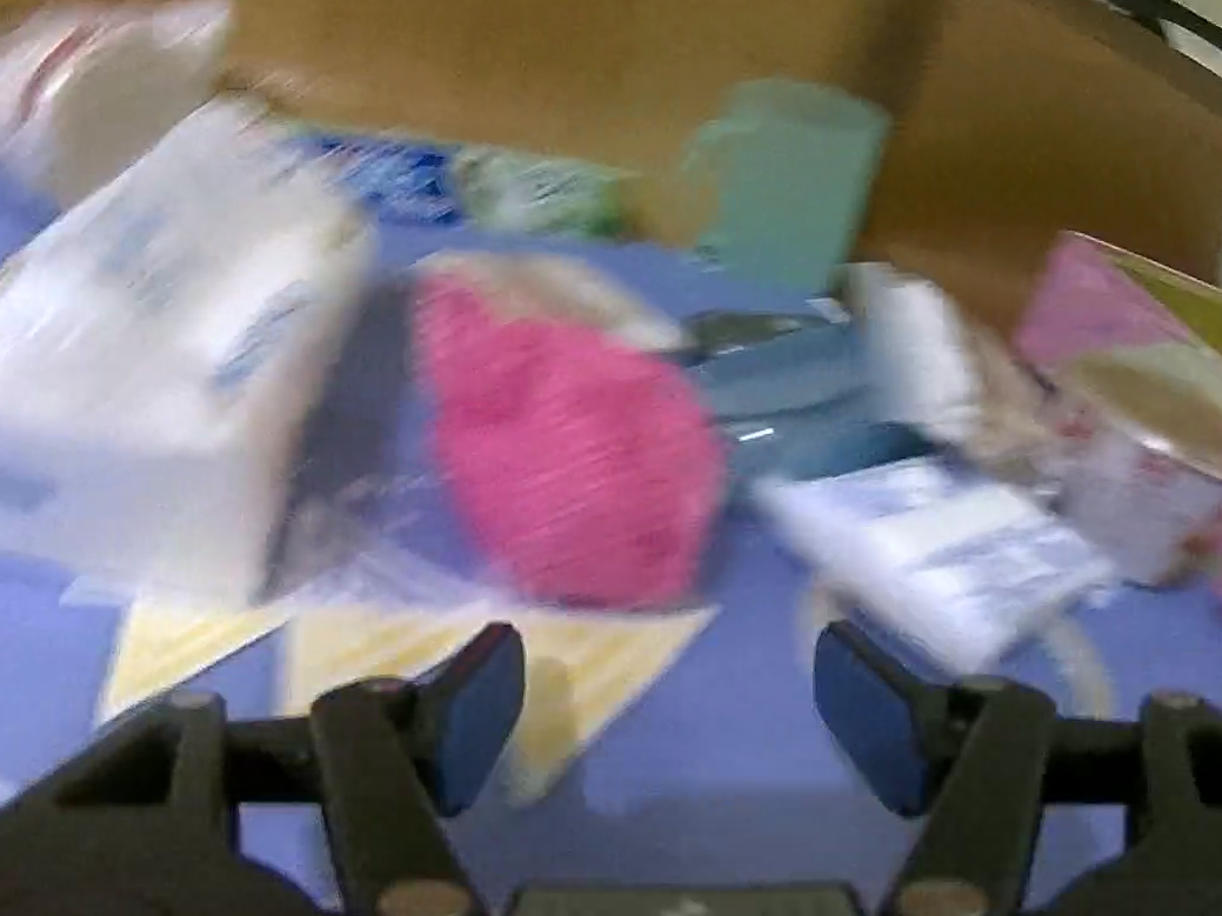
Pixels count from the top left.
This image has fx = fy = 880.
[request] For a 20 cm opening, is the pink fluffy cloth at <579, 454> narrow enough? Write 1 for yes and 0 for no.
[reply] 1
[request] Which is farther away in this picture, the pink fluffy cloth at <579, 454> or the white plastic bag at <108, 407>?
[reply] pink fluffy cloth
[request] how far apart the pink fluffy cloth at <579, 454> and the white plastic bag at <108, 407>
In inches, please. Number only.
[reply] 3.9
